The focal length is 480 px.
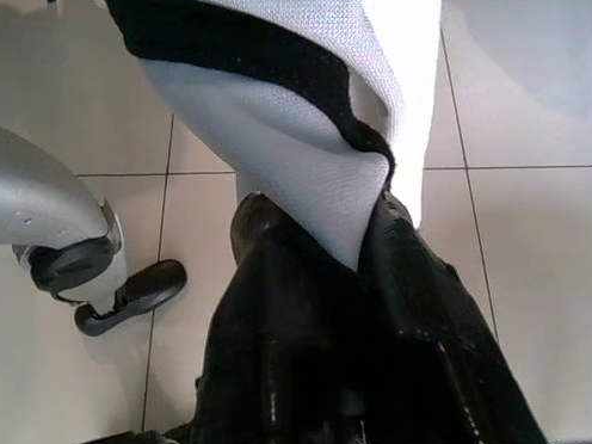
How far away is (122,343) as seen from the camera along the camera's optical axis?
76.6 centimetres

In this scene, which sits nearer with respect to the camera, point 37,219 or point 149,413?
point 37,219

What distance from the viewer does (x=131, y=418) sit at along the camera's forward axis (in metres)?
0.725

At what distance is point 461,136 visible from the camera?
2.939 feet

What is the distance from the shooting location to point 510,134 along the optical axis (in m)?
0.892

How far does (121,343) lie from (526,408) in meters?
0.785

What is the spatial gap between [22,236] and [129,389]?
0.429 metres

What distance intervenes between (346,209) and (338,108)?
1.4cm

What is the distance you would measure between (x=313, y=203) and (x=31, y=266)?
0.472 meters

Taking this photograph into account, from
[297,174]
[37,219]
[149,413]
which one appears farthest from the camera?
[149,413]

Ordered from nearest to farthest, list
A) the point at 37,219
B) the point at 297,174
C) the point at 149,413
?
the point at 297,174
the point at 37,219
the point at 149,413

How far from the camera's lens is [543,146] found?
2.890 feet

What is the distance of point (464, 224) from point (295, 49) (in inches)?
32.99

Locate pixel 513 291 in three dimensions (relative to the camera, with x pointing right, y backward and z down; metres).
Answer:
(0.365, -0.803, 0.117)

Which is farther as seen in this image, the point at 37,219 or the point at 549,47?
the point at 549,47

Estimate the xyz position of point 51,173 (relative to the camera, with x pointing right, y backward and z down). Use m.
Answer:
(-0.200, -0.388, -0.040)

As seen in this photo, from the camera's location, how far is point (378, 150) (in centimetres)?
6.7

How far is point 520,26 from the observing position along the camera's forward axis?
960mm

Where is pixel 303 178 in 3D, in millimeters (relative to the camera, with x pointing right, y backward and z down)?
(1, -66, -6)

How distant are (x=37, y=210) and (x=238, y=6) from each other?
37.0cm

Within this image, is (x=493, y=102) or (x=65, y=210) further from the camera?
(x=493, y=102)

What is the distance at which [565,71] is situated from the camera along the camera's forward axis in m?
0.922

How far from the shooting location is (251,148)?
67 millimetres
